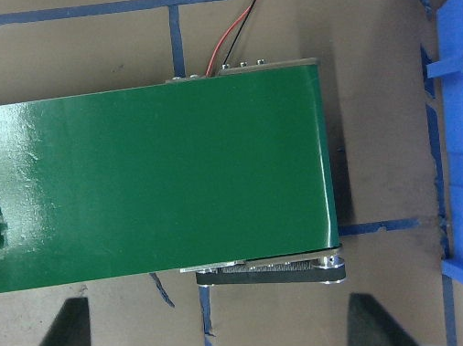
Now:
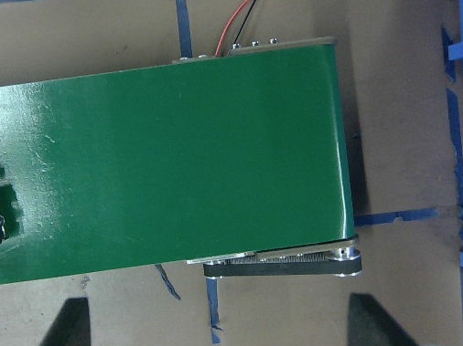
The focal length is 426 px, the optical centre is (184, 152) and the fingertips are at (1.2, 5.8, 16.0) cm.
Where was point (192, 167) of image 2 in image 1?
[180, 181]
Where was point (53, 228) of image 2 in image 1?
[36, 241]
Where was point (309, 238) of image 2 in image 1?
[296, 247]
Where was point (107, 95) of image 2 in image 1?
[94, 114]
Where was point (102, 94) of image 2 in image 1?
[86, 114]
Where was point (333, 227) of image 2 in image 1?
[318, 237]
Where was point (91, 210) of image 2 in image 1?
[73, 223]
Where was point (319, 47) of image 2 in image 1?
[304, 68]
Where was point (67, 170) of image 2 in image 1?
[49, 185]
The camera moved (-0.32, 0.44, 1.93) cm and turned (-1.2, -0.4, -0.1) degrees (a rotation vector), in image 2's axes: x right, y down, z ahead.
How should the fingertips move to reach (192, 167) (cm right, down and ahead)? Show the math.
Match in image 1: (180, 181)
Lens distortion: small
With the camera's turn undone = (180, 181) rotated by (1.2, 0.4, 0.1) degrees = (183, 172)
Disparity in x = 183 - 192 = -9 px, too small to triangulate
Depth by eye ≈ 32.6 cm
Right of the camera = (x - centre x) * depth / focal length = (192 - 184) * 32.6 / 426 = 0.6 cm
Down from the camera = (y - centre y) * depth / focal length = (167 - 152) * 32.6 / 426 = 1.1 cm
Offset = (right, down, depth) - fingertips = (0.6, 1.1, 32.6) - (1.2, 5.8, 16.0) = (-0.6, -4.7, 16.6) cm
Between the fingers? no
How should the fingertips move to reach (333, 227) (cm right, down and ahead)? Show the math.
Match in image 1: (318, 237)
Lens distortion: small
With the camera's turn undone = (318, 237) rotated by (1.2, 0.4, 0.1) degrees = (321, 228)
Disparity in x = 321 - 333 = -12 px
Pixels from centre = 321 - 184 = 137 px
Depth = (focal length * move right - pixels from centre * move ahead) / disparity = (426 * (-0.32) - 137 * 1.93) / (-12) = (-136.32 - 264.41) / (-12) = -400.73 / (-12) = 33.4 cm
Right of the camera = (x - centre x) * depth / focal length = (333 - 184) * 33.4 / 426 = 11.7 cm
Down from the camera = (y - centre y) * depth / focal length = (227 - 152) * 33.4 / 426 = 5.9 cm
Offset = (right, down, depth) - fingertips = (11.7, 5.9, 33.4) - (1.2, 5.8, 16.0) = (10.5, 0.1, 17.4) cm
Between the fingers? no
